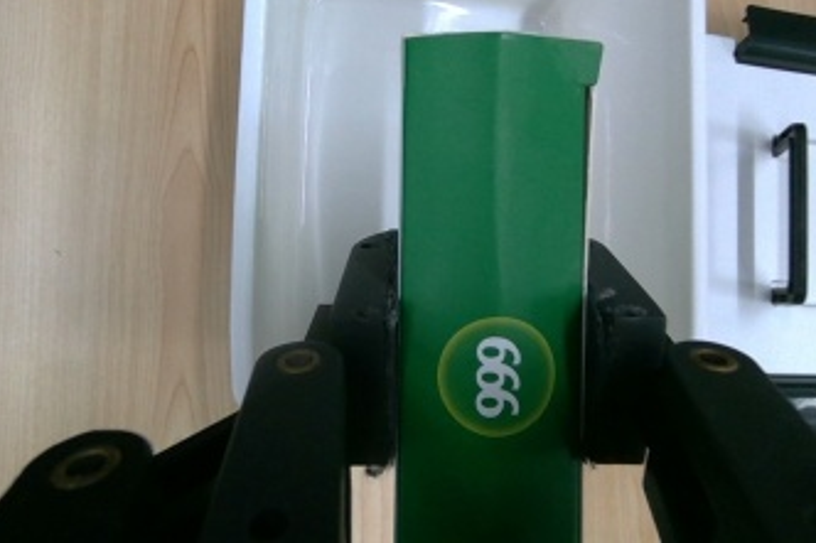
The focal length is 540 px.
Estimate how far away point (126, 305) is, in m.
0.286
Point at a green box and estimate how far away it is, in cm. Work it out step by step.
Pixel: (495, 84)
Endpoints: (402, 285), (582, 293)
Size in pixels = √((582 - 402)² + (293 - 285)²) = 180 px
Real size ≈ 2.7 cm
Depth = focal length × real size / size in pixels = 540 × 2.7 / 180 = 8.1 cm
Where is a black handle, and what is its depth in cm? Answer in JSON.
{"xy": [792, 141], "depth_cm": 30.4}
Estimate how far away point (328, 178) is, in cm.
30.7
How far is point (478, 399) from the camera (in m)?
0.081
